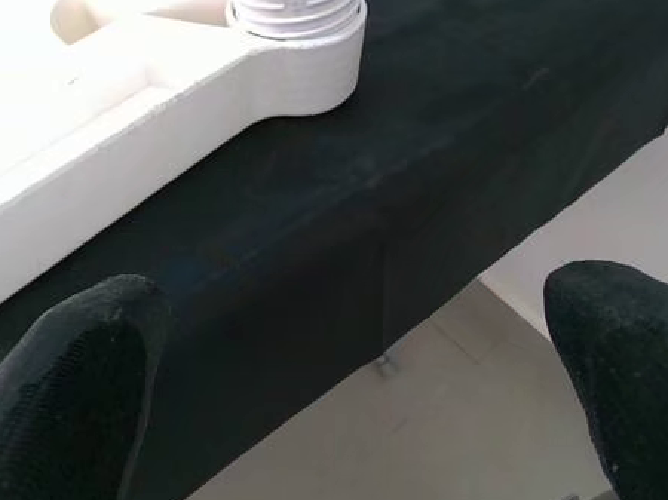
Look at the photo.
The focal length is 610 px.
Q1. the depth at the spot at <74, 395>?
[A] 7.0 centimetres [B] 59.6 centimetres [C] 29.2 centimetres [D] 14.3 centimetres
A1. A

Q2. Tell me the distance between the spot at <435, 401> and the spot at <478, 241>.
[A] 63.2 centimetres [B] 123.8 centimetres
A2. A

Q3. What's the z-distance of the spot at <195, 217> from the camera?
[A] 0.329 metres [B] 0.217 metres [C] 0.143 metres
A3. B

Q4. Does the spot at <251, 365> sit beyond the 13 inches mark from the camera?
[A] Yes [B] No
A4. B

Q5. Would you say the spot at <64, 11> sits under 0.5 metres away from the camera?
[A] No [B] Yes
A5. B

